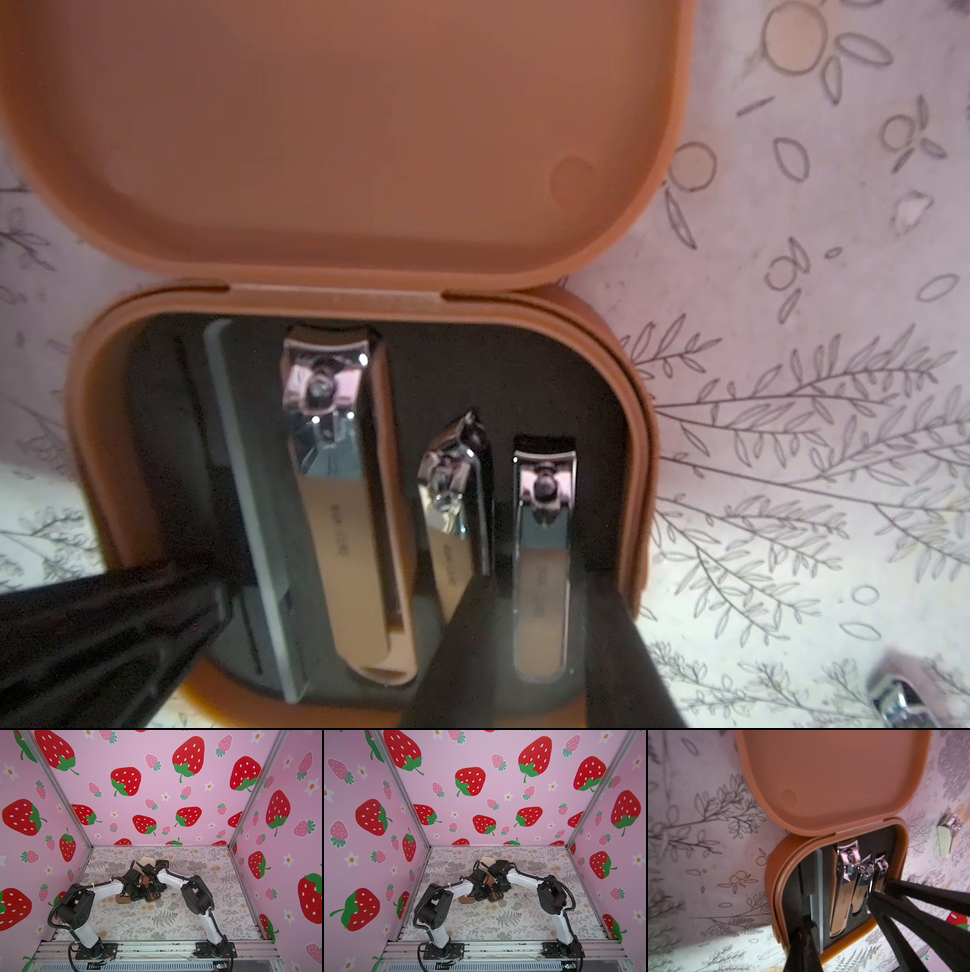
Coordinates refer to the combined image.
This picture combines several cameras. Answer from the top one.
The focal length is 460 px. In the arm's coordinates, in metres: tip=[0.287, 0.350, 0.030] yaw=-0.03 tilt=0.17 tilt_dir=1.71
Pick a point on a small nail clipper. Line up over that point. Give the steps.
Small nail clipper: pixel (544, 502)
Going straight down, the gripper lands at: (541, 597)
Error right in the picture ≈ 0.001 m
Error up in the picture ≈ 0.022 m
Picture right, in the arm's axes = (cos(yaw), sin(yaw)) = (cos(-0.03), sin(-0.03)) = (1.000, -0.030)
Picture up, in the arm's axes = (-sin(yaw), cos(yaw)) = (0.030, 1.000)
Move = error right × picture right + error up × picture up = 0.001 × (1.000, -0.030) + 0.022 × (0.030, 1.000) = (0.002, 0.022) m
New position = tip + move = (0.287, 0.350) + (0.002, 0.022) = (0.289, 0.372) m
Length of the move = √(0.002² + 0.022²) = 0.022 m
Already lined up (within 0.02 m)? 0.022 ≥ 0.02, so no
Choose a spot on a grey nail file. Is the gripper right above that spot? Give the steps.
Grey nail file: pixel (244, 453)
Going straight down, the gripper lands at: (541, 597)
Error right in the picture ≈ -0.059 m
Error up in the picture ≈ 0.030 m
Picture right, in the arm's axes = (cos(yaw), sin(yaw)) = (cos(-0.03), sin(-0.03)) = (1.000, -0.030)
Picture up, in the arm's axes = (-sin(yaw), cos(yaw)) = (0.030, 1.000)
Move = error right × picture right + error up × picture up = -0.059 × (1.000, -0.030) + 0.030 × (0.030, 1.000) = (-0.058, 0.032) m
New position = tip + move = (0.287, 0.350) + (-0.058, 0.032) = (0.229, 0.382) m
Length of the move = √((-0.058)² + 0.032²) = 0.066 m
Lined up (within 0.02 m)? 0.066 ≥ 0.02, so no
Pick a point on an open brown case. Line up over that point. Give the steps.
Open brown case: pixel (637, 439)
Going straight down, the gripper lands at: (541, 597)
Error right in the picture ≈ 0.017 m
Error up in the picture ≈ 0.039 m
Picture right, in the arm's axes = (cos(yaw), sin(yaw)) = (cos(-0.03), sin(-0.03)) = (1.000, -0.030)
Picture up, in the arm's axes = (-sin(yaw), cos(yaw)) = (0.030, 1.000)
Move = error right × picture right + error up × picture up = 0.017 × (1.000, -0.030) + 0.039 × (0.030, 1.000) = (0.018, 0.038) m
New position = tip + move = (0.287, 0.350) + (0.018, 0.038) = (0.305, 0.388) m
Length of the move = √(0.018² + 0.038²) = 0.042 m
Already lined up (within 0.02 m)? 0.042 ≥ 0.02, so no
